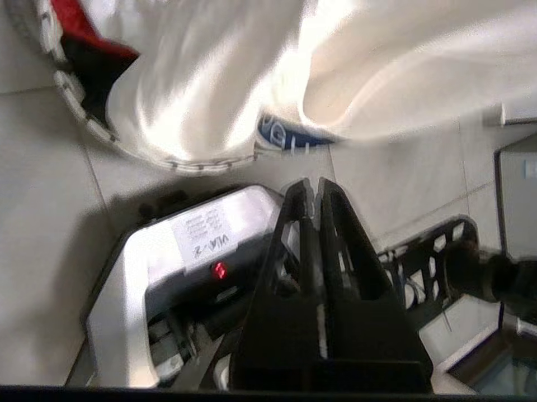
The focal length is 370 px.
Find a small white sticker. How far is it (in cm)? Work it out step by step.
Position in the image: (199, 226)
Endpoints: (177, 244), (229, 225)
Size in the image = √((229 - 177)² + (244 - 225)²) = 55 px
True size ≈ 9.2 cm
Distance from the camera = focal length × true size / size in the image = 370 × 9.2 / 55 = 61.9 cm
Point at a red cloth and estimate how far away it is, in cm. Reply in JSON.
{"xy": [78, 28], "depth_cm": 46.9}
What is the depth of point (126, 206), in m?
0.735
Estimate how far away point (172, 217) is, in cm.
58.0
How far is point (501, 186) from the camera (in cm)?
144.3
